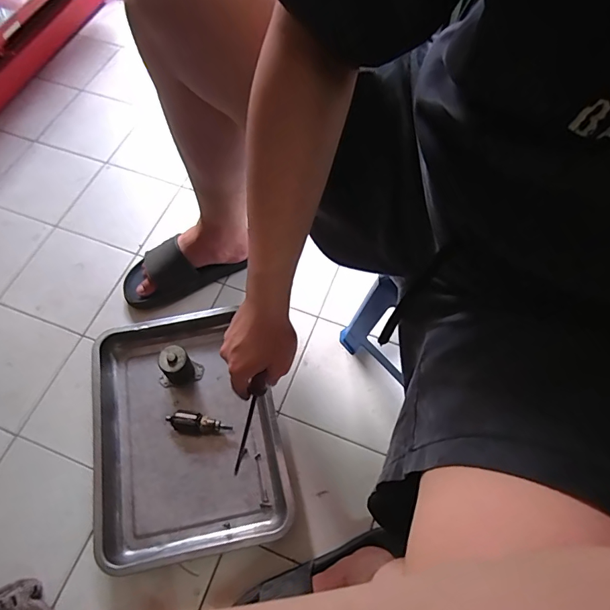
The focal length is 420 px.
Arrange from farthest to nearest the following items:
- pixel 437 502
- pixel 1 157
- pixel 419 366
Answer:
pixel 1 157
pixel 419 366
pixel 437 502

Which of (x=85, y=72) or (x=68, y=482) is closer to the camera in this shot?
(x=68, y=482)

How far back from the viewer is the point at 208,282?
0.82 metres

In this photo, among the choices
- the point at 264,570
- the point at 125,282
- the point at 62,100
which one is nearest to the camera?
the point at 264,570

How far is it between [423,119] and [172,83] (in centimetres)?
28.9

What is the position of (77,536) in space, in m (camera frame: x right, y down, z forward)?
(-0.351, 0.358, 0.614)

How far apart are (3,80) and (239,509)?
111.0 cm

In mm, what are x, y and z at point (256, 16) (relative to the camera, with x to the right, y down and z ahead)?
(-48, -282, 431)

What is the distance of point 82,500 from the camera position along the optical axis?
64.1 centimetres

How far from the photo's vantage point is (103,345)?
71.8 centimetres

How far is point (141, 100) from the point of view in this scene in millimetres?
1088

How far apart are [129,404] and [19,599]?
299 millimetres

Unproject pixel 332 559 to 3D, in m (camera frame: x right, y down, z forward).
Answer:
(0.039, 0.362, 0.582)

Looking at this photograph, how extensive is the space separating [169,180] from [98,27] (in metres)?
0.64

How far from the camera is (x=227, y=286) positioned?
32.80 inches

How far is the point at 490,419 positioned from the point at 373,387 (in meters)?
0.47

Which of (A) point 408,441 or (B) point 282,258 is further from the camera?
(B) point 282,258

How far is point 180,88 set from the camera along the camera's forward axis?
492 mm

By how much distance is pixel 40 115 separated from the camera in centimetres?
102.8

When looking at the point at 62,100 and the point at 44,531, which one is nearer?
the point at 44,531

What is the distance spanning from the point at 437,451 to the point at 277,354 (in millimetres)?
205

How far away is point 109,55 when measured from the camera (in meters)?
1.17

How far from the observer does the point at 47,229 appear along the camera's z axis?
0.89 metres
